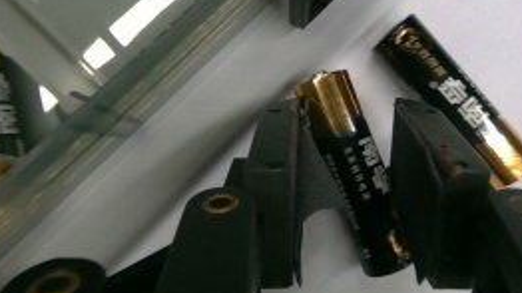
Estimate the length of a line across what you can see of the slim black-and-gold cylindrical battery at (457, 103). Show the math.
Physical size ≈ 4.8 cm
Edges: (392, 29), (520, 176)
Apparent size = √((520 − 392)² + (176 − 29)²) = 195 px
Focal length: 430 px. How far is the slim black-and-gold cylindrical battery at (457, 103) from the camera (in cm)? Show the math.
Depth = focal length × physical size / apparent size = 430 × 4.8 / 195 = 10.6 cm
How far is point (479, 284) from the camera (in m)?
0.071
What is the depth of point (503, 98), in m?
0.122
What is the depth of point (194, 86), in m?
0.109
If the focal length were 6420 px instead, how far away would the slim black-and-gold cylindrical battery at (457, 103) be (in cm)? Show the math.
Depth = focal length × physical size / apparent size = 6420 × 4.8 / 195 = 158.0 cm
